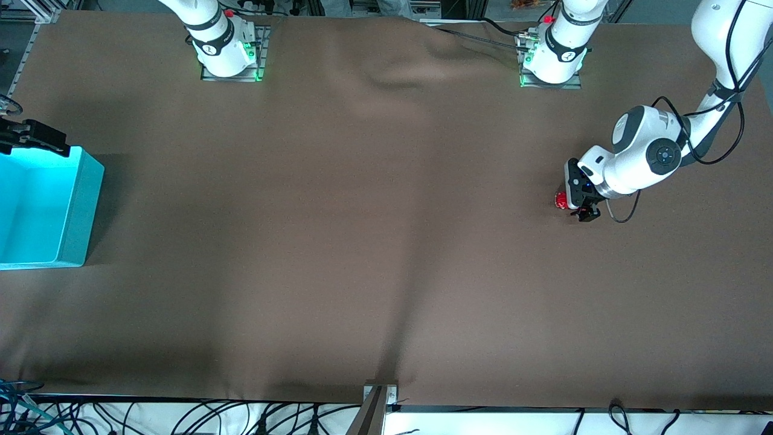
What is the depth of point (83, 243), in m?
1.074
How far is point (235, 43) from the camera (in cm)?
118.6
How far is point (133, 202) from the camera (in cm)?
112.2
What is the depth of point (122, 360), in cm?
98.4
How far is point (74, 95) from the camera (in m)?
1.237
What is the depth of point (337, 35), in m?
1.288
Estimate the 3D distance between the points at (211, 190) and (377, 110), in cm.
54.4
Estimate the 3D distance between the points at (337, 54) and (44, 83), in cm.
93.6
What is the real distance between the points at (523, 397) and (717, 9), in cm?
86.9
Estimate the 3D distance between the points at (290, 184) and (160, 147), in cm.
41.5
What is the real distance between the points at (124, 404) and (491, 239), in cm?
101.5
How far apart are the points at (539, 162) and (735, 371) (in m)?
0.711
